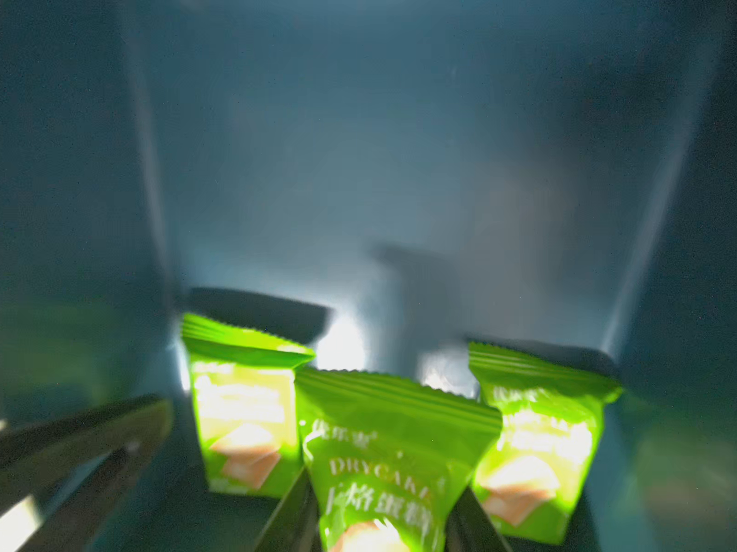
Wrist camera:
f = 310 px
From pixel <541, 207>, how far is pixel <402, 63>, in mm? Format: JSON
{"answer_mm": 59}
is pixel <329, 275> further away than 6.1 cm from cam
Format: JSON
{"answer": true}
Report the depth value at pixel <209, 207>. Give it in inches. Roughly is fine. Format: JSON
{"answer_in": 4}
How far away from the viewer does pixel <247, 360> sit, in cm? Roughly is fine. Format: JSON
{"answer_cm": 11}
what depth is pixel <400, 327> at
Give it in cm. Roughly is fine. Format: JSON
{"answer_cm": 11}
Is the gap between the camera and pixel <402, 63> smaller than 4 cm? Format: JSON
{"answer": false}
